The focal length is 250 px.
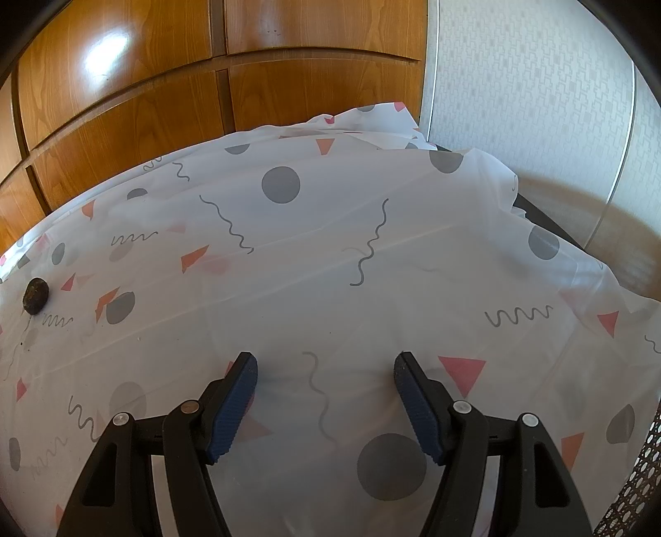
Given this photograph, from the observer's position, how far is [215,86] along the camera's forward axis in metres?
0.267

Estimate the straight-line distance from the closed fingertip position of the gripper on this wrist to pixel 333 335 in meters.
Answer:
0.012

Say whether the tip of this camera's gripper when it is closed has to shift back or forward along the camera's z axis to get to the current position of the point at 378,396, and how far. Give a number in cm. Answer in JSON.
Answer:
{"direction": "back", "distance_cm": 2.0}

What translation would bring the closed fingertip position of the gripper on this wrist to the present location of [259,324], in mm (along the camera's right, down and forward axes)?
(-37, -16, 7)

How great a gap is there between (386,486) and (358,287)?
0.361 ft

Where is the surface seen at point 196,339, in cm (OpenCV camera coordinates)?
(-7.3, 2.9, 12.9)

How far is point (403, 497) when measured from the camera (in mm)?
75

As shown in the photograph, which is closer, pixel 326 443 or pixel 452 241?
pixel 326 443

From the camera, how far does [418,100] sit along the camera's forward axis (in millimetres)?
404

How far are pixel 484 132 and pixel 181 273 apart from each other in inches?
19.55

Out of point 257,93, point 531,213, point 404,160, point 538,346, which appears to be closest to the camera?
point 538,346

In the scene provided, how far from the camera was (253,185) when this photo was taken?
189 millimetres

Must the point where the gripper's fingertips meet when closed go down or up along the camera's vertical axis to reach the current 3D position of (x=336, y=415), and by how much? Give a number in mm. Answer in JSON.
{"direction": "down", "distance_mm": 20}

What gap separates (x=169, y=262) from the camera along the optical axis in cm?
17.4

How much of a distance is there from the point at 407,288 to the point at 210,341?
120 millimetres

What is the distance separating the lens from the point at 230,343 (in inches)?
5.04

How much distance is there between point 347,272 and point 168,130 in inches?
14.54

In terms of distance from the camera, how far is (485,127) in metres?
0.315

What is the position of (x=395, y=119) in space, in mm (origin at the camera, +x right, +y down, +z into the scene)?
(100, -240, 294)

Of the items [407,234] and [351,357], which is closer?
[351,357]

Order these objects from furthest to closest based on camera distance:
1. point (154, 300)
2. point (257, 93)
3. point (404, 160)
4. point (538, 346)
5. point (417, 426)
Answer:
point (257, 93)
point (404, 160)
point (154, 300)
point (538, 346)
point (417, 426)

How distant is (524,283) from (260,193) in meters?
0.223

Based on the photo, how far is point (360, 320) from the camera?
0.449 feet

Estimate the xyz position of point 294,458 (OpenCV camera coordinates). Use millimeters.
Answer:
(-13, 72, 90)

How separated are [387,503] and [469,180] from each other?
0.223 meters

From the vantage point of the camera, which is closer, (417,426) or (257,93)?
(417,426)

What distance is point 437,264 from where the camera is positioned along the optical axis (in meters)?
0.165
